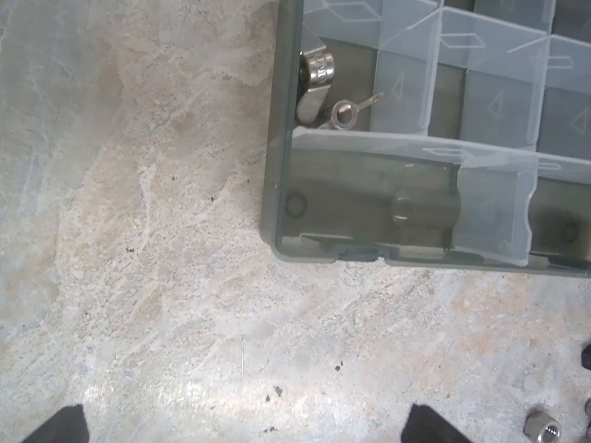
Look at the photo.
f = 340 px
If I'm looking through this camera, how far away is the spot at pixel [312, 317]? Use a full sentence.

The distance from the camera to the spot at pixel [312, 317] is 24.0 cm.

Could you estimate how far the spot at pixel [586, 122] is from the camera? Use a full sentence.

In camera coordinates, the spot at pixel [586, 122] has a depth of 26.7 cm.

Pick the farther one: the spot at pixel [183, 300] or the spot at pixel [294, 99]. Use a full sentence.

Of the spot at pixel [183, 300] and the spot at pixel [294, 99], the one sitting further away is the spot at pixel [183, 300].

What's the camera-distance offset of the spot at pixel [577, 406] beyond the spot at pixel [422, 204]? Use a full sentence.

The distance from the camera to the spot at pixel [577, 406] exceeds that to the spot at pixel [422, 204] by 7.6 cm.

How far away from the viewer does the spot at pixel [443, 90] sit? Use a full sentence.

The distance from the camera to the spot at pixel [443, 90] is 26.6 cm.

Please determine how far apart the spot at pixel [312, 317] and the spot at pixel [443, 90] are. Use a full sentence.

The vector from the spot at pixel [312, 317] to the spot at pixel [443, 90] has a length of 17.9 cm.

